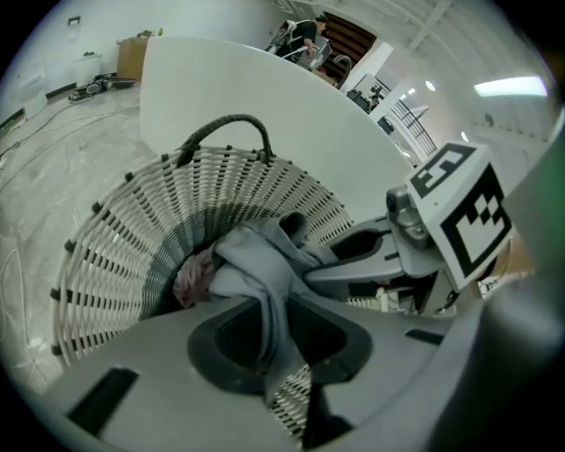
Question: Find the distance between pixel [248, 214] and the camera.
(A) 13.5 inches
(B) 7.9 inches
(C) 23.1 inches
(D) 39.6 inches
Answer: A

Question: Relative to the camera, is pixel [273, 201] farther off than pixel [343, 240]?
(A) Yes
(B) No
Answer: A

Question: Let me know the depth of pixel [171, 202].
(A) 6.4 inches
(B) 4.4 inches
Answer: A

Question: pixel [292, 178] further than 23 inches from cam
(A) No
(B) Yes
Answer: A

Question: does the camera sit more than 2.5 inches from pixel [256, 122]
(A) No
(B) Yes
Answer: B

